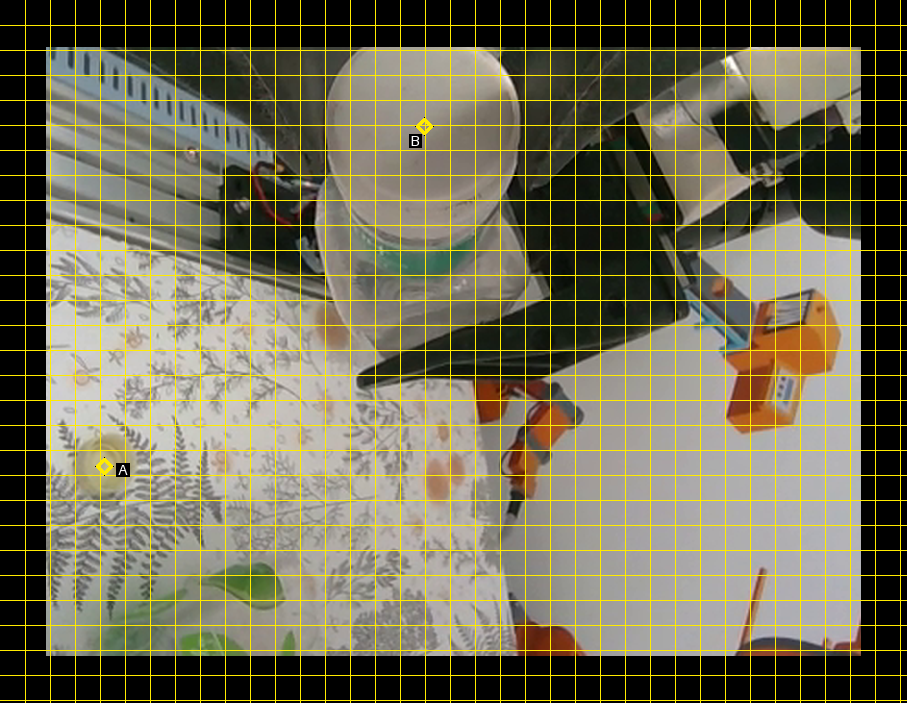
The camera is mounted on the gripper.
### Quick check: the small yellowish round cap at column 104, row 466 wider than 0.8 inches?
Yes

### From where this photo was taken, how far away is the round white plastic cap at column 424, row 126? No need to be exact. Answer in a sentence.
As far as I can tell, the round white plastic cap at column 424, row 126 is 5 inches from the camera.

